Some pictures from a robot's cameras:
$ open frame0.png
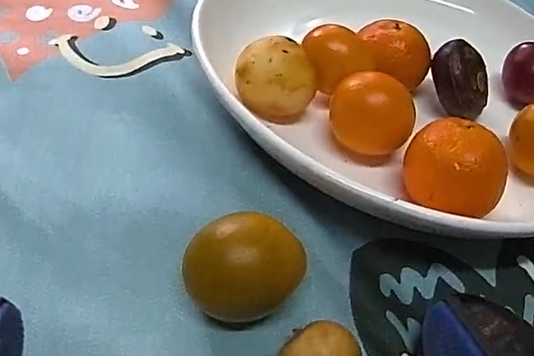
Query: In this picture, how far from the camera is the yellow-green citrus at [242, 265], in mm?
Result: 157mm
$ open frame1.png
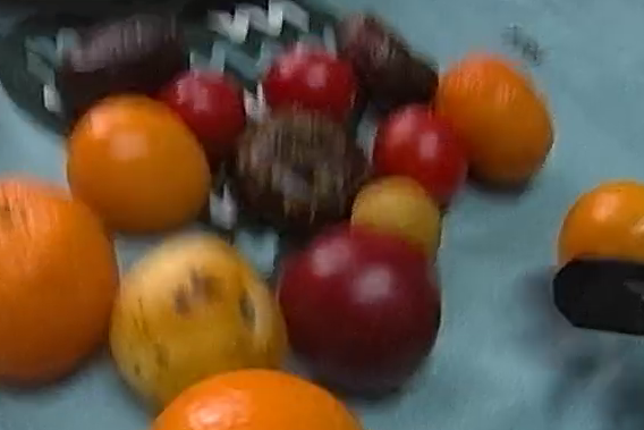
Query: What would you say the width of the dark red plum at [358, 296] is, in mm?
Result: 36mm
